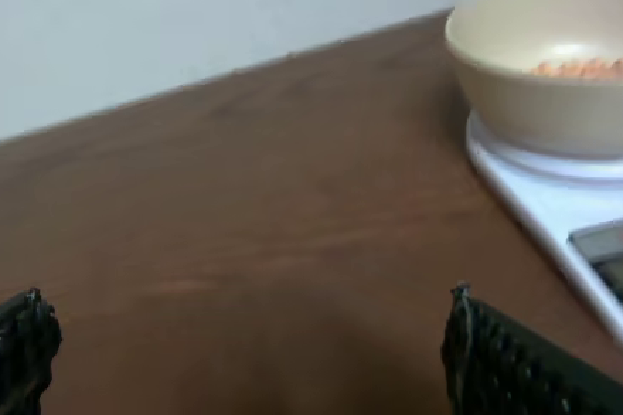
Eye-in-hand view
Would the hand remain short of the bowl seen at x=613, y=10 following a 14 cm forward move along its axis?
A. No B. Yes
B.
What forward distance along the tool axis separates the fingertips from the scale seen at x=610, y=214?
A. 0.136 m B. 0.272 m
A.
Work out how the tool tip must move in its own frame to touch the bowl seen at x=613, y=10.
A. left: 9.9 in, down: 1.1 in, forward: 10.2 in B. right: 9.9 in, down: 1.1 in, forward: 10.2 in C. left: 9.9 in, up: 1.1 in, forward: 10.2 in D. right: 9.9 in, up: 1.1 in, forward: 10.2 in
D.
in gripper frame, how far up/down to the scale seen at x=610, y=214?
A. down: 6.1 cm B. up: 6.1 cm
A.
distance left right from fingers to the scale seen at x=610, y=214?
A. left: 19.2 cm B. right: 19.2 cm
B.
